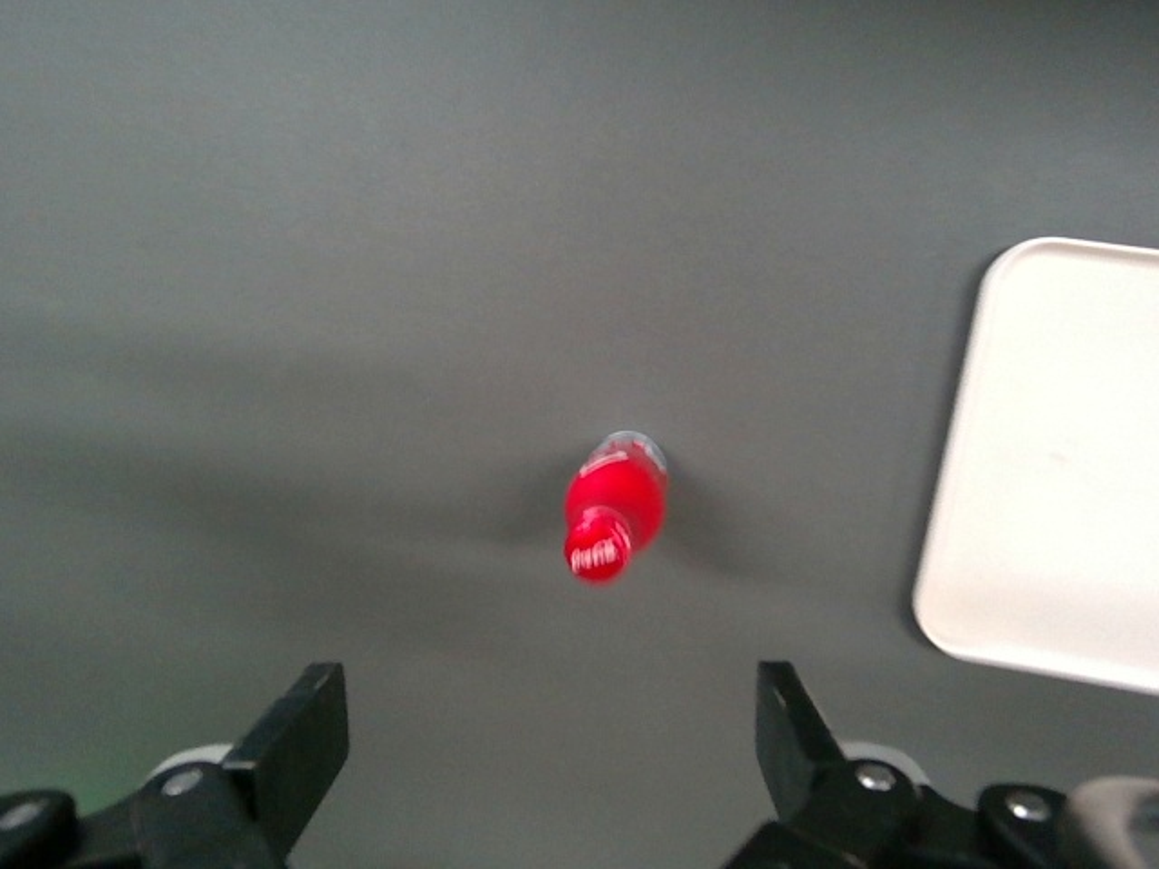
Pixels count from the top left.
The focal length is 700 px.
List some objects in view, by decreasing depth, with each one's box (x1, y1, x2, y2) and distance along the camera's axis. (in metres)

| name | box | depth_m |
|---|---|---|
| white tray | [915, 239, 1159, 693] | 0.444 |
| red bottle | [565, 431, 668, 583] | 0.324 |

